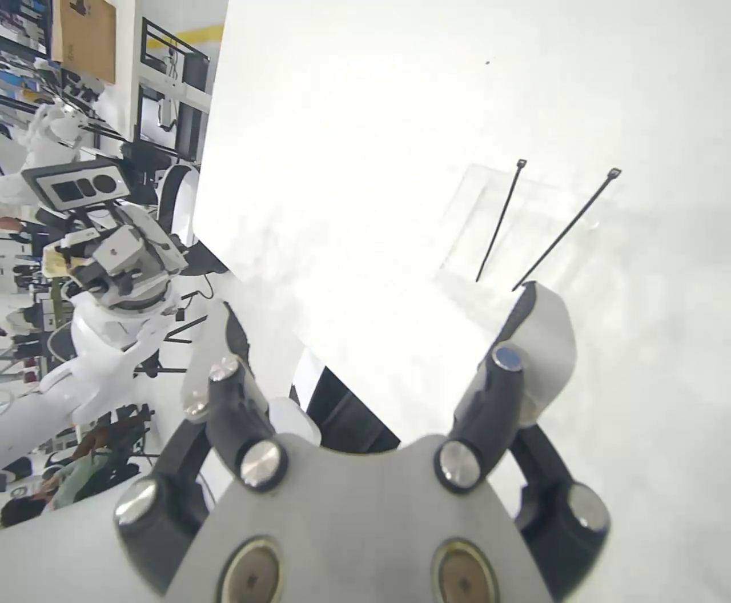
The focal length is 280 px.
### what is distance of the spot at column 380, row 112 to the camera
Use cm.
28.4 cm

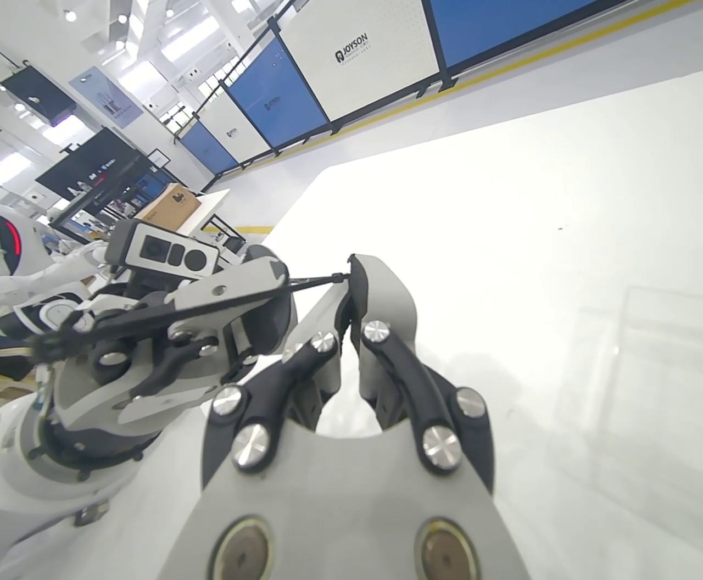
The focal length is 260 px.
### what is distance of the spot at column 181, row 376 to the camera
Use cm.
12.4 cm

